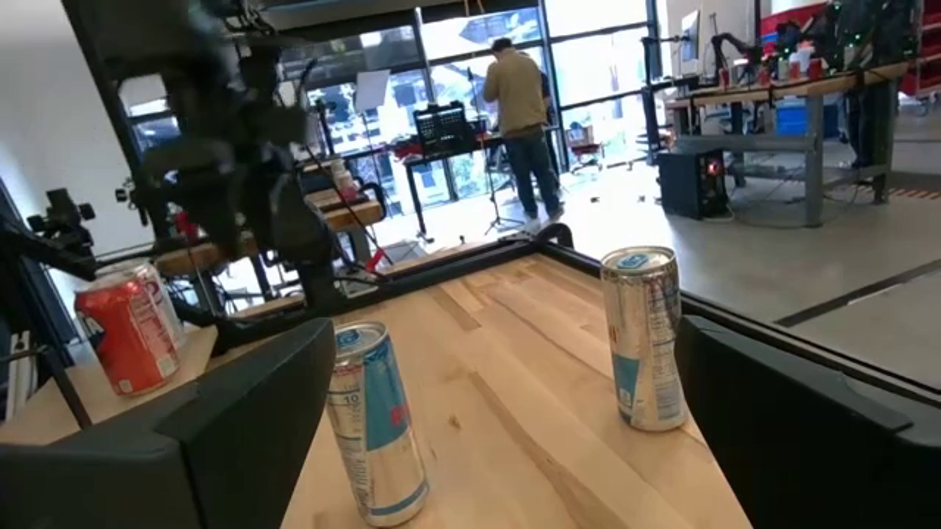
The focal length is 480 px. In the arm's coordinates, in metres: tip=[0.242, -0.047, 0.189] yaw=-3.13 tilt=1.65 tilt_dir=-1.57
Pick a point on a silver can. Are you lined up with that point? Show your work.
Silver can: pixel (638, 269)
Where the gripper would land if it went straight down: below the picture
Error right in the picture ≈ 0.093 m
Error up in the picture ≈ 0.213 m
Picture right, in the arm's axes = (cos(yaw), sin(yaw)) = (cos(-3.13), sin(-3.13)) = (-1.000, -0.012)
Picture up, in the arm's axes = (-sin(yaw), cos(yaw)) = (0.012, -1.000)
Move = error right × picture right + error up × picture up = 0.093 × (-1.000, -0.012) + 0.213 × (0.012, -1.000) = (-0.090, -0.214) m
Goal = tip + move = (0.242, -0.047) + (-0.090, -0.214) = (0.152, -0.261) m
Distance to move = √((-0.090)² + (-0.214)²) = 0.232 m
Lined up (within 0.02 m)? 0.232 ≥ 0.02, so no
